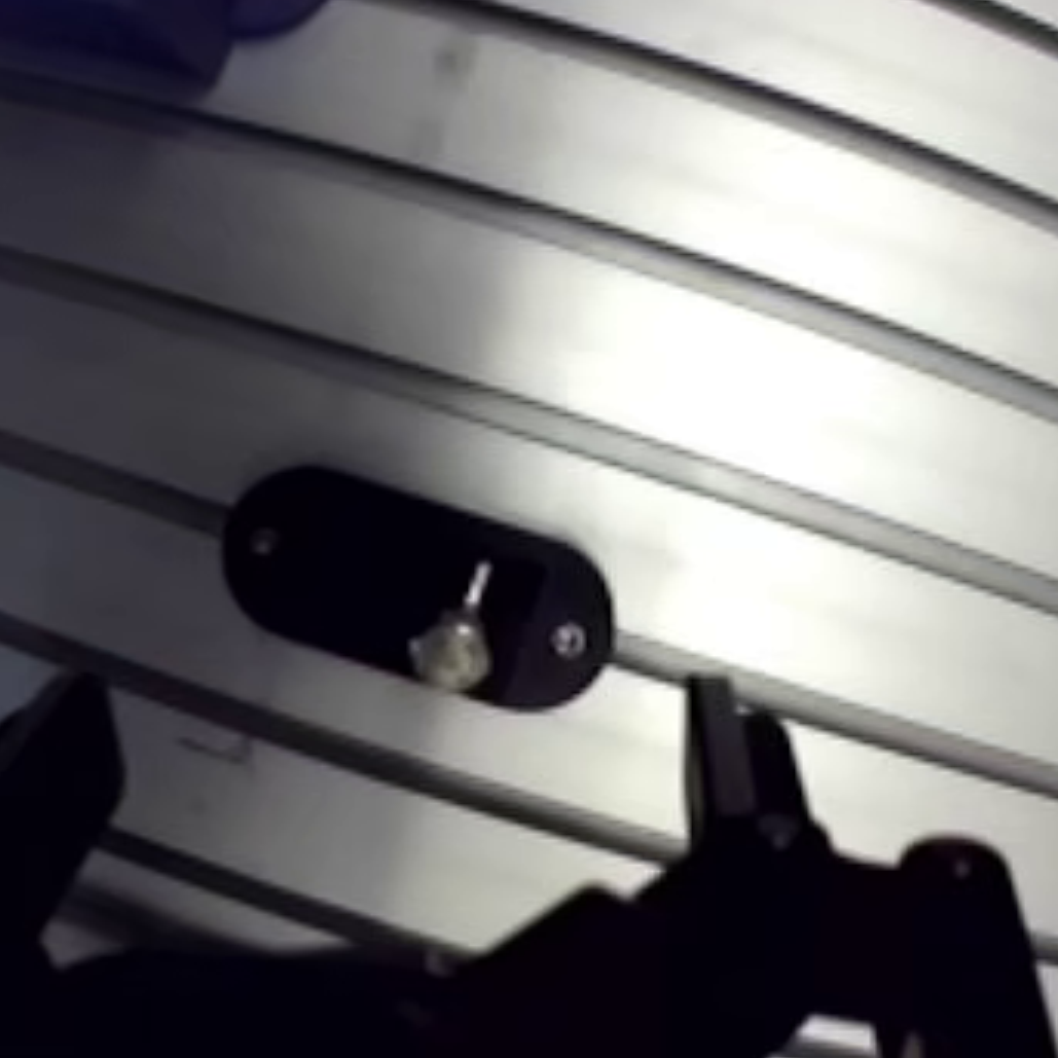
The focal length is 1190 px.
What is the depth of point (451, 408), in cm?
30.6
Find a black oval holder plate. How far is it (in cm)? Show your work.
Position in the image: (353, 559)
Endpoints: (227, 529), (610, 650)
Apparent span = √((610 - 227)² + (650 - 529)²) = 402 px
True span ≈ 10.3 cm
Depth = focal length · true span / apparent span = 1190 · 10.3 / 402 = 30.5 cm
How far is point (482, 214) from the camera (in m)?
0.300
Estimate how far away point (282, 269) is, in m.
0.295
